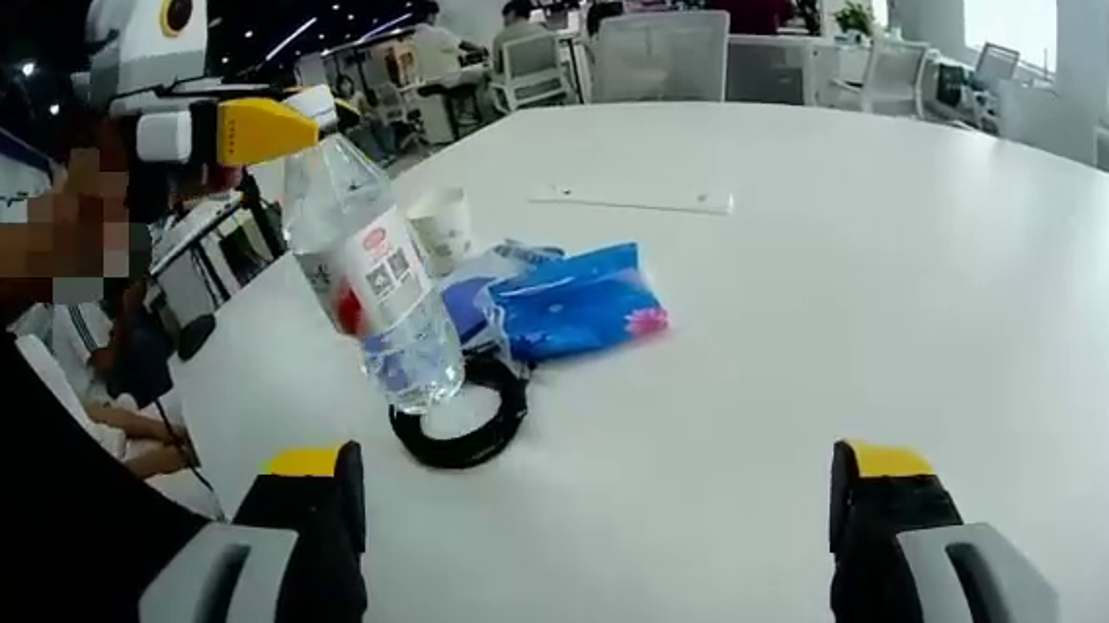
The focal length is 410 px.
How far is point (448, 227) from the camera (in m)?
0.450
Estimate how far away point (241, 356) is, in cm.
40.9
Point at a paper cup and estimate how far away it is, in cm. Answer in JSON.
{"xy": [438, 215], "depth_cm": 43.8}
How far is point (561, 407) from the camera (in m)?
0.300
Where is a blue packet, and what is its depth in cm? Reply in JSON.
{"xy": [584, 303], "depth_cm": 34.6}
